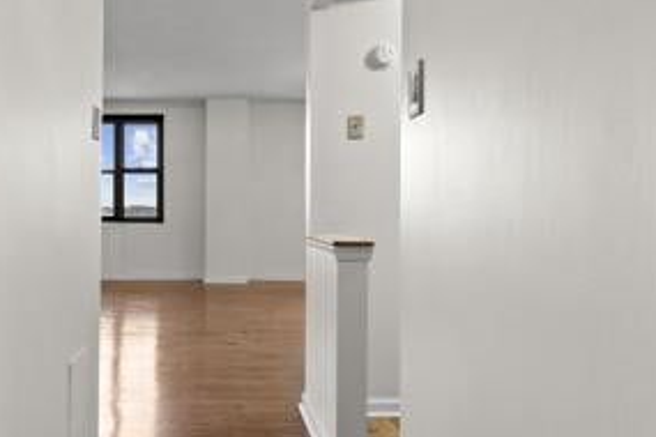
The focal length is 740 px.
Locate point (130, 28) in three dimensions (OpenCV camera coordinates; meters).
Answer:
(-1.67, -1.59, 6.01)

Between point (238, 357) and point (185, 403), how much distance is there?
132 centimetres

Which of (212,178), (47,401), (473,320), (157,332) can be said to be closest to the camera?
(473,320)

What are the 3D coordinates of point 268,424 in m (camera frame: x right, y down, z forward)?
(-0.31, 1.04, 3.72)

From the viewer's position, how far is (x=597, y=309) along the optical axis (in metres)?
0.96

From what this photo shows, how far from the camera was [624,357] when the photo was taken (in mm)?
897

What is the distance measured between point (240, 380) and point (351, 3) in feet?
7.77

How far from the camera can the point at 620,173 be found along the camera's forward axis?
0.91m

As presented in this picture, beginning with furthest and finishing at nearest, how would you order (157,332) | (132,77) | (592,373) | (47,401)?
(132,77), (157,332), (47,401), (592,373)

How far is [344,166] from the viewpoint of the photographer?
13.0 feet

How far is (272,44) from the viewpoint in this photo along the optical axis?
6.79 metres

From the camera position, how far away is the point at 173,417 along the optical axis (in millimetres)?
3757

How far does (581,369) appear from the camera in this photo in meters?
1.00

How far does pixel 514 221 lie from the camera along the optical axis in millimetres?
1225

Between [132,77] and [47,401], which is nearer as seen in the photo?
[47,401]

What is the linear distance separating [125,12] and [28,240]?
4.14m

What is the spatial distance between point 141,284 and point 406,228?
8.98 meters

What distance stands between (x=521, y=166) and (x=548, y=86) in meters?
0.14

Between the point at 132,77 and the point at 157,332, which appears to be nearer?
the point at 157,332

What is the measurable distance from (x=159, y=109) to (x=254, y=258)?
2593 millimetres

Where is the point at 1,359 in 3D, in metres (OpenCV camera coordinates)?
(-0.72, 0.31, 1.53)

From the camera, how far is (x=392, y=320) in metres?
4.02

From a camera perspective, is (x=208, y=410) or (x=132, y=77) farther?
(x=132, y=77)
